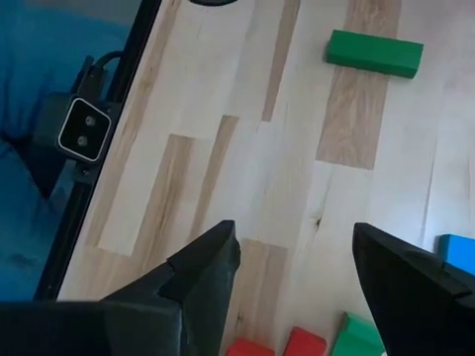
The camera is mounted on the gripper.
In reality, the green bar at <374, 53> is 27 millimetres wide.
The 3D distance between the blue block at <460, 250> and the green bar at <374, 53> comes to 163 millimetres.
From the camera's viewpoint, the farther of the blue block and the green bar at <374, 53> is the green bar.
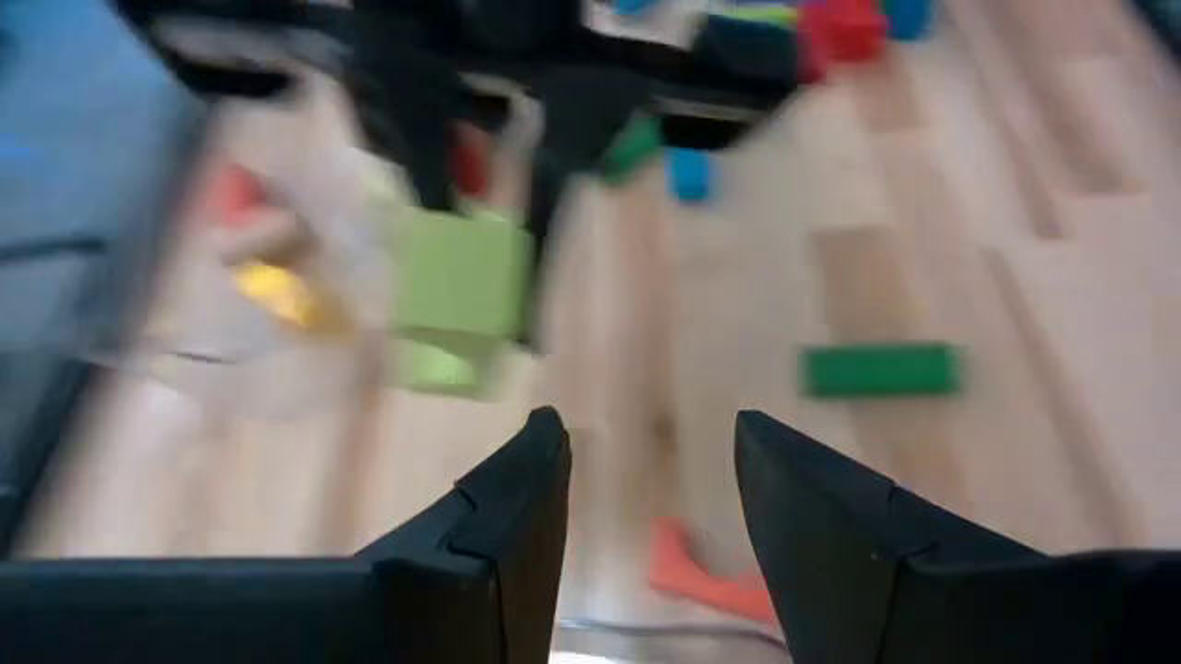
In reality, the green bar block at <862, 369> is 27 millimetres wide.
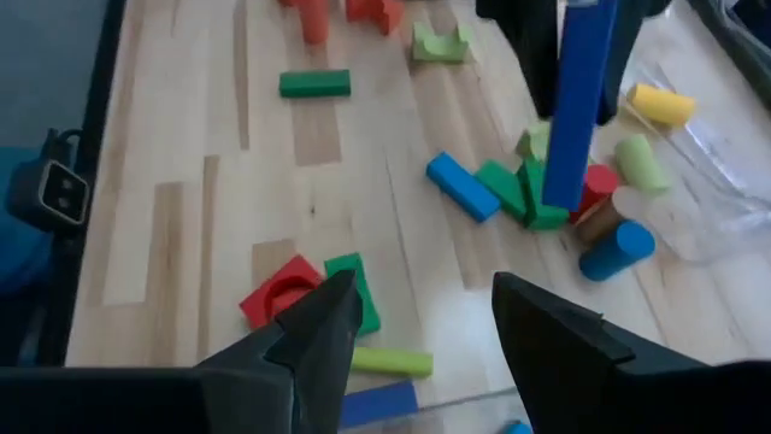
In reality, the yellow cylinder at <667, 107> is 31 millimetres wide.
